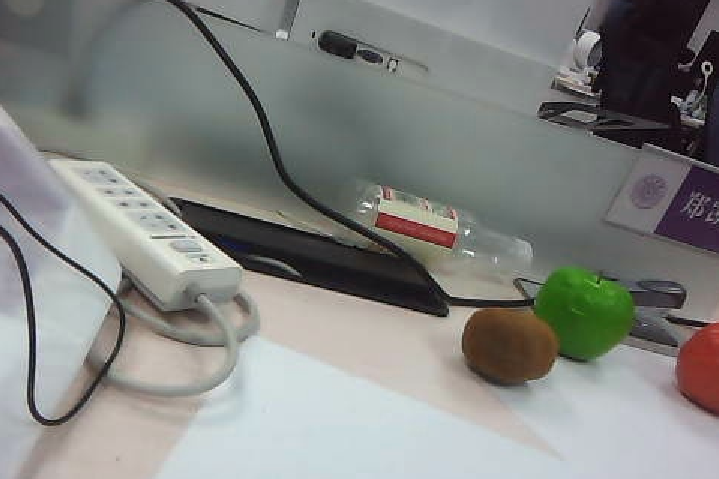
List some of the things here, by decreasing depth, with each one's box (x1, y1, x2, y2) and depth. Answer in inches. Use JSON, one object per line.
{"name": "clear plastic bottle", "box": [348, 182, 533, 275], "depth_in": 25.7}
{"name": "black monitor base", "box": [176, 198, 447, 315], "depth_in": 23.1}
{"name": "green apple", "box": [534, 267, 635, 360], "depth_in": 22.4}
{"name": "brown kiwi fruit", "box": [462, 308, 558, 384], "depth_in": 19.6}
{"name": "white power strip", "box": [50, 159, 243, 311], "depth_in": 17.2}

